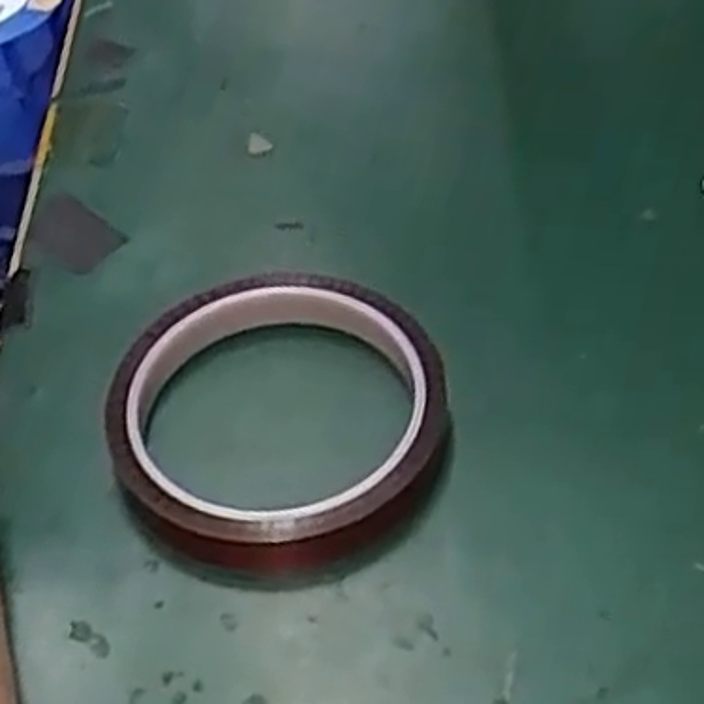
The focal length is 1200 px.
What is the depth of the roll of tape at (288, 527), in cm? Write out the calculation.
Edges: (104, 424), (449, 424)
True span ≈ 9.5 cm
Span in pixels = 449 - 104 = 345 px
Distance from the camera = focal length * true span / span in pixels = 1200 * 9.5 / 345 = 33.0 cm
